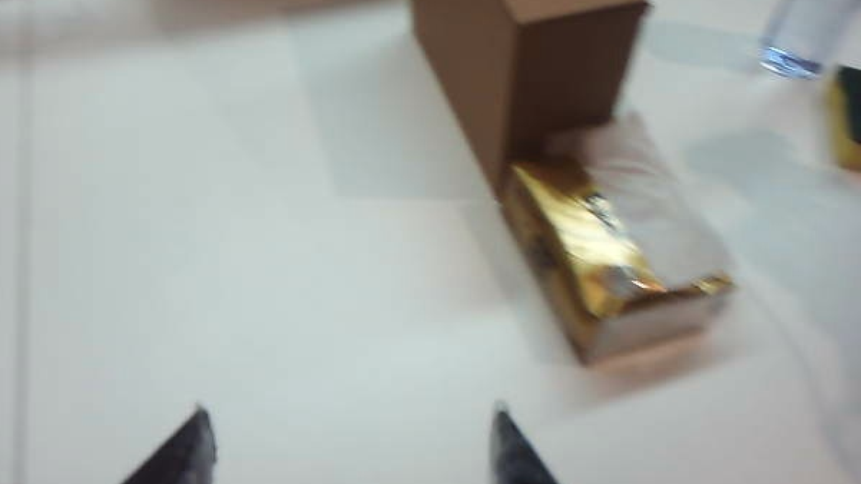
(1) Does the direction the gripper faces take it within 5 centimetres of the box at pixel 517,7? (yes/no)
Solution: no
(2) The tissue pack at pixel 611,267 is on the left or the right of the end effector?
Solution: right
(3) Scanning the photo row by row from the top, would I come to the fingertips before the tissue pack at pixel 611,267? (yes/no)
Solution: no
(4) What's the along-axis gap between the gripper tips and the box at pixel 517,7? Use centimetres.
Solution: 33.8 centimetres
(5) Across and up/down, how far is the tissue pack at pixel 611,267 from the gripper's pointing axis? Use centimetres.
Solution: 13.2 centimetres to the right and 17.3 centimetres down
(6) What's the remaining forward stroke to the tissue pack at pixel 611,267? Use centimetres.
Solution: 27.1 centimetres
